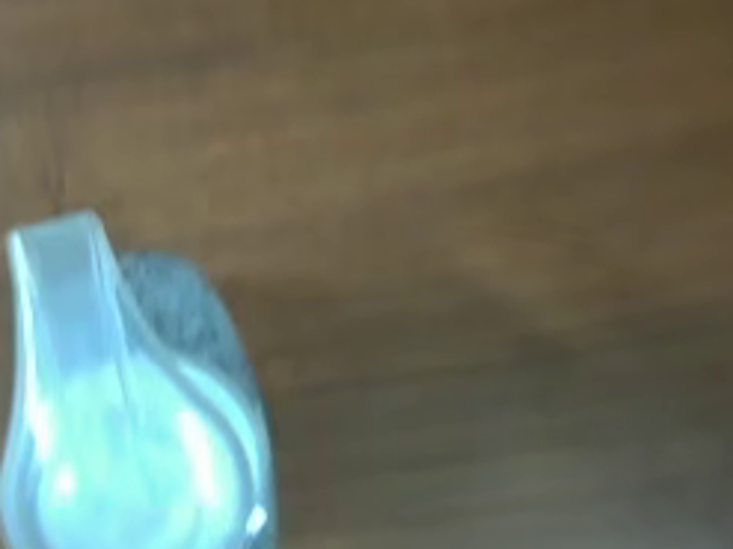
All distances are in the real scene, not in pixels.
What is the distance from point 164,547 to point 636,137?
21.0 cm

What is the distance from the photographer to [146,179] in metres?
0.293

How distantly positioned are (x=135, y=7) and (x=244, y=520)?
0.604ft

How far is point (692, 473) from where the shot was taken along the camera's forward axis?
0.313m

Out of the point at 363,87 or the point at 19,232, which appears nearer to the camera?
the point at 19,232

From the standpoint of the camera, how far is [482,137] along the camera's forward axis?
0.310 metres

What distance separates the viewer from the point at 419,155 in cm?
30.7

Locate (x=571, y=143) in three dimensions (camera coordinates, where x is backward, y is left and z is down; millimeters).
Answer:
(-315, -60, -39)

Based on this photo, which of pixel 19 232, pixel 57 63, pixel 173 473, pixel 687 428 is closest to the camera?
pixel 173 473

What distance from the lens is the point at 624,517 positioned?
12.16 inches

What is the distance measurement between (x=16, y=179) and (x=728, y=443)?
9.22 inches

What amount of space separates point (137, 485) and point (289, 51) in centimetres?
17.3

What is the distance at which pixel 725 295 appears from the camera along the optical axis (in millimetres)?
319

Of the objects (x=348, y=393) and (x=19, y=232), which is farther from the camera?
(x=348, y=393)

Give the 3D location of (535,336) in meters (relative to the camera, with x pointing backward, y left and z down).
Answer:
(-0.309, -0.050, 0.020)

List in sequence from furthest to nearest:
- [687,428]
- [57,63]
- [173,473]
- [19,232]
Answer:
[687,428] → [57,63] → [19,232] → [173,473]

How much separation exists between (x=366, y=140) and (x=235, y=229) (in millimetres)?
48

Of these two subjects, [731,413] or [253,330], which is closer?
[253,330]

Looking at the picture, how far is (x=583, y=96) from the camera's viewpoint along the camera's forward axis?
0.316 metres

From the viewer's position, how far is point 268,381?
0.294m

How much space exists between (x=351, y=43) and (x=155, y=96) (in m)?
0.062

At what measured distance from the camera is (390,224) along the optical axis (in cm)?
30.4

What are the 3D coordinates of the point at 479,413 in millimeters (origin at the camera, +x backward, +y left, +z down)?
(-304, -34, 43)
